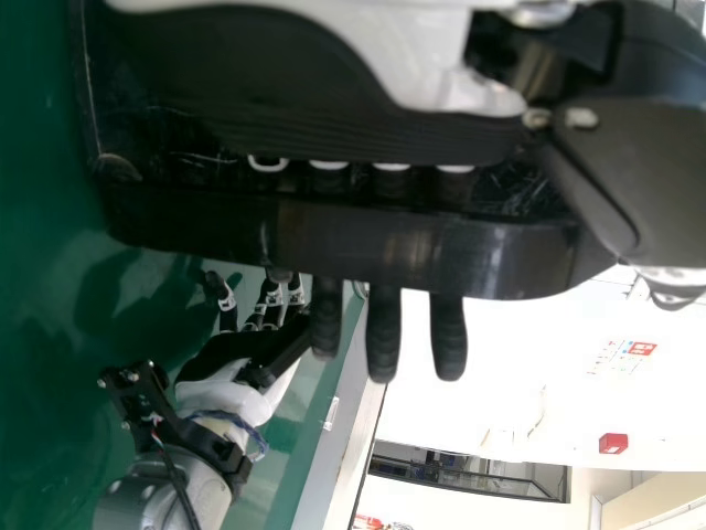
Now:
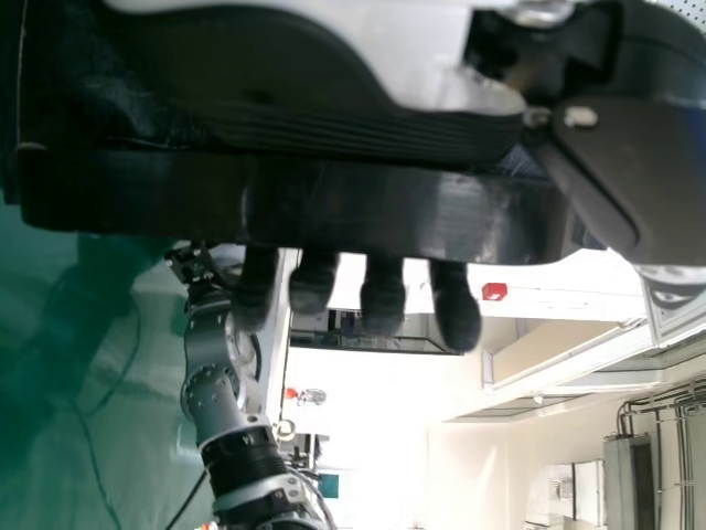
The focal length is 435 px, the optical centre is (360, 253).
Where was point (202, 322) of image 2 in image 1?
[129, 489]
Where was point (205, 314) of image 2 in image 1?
[139, 477]
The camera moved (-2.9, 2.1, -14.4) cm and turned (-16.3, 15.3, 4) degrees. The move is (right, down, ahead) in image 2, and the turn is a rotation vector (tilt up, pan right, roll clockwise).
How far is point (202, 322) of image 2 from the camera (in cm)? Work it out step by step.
Same point in image 1: (129, 489)
Lens distortion: too large to triangulate
Estimated depth ≈ 30.1 cm
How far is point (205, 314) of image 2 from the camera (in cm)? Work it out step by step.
Same point in image 1: (139, 477)
Lens distortion: too large to triangulate
Estimated depth ≈ 30.7 cm
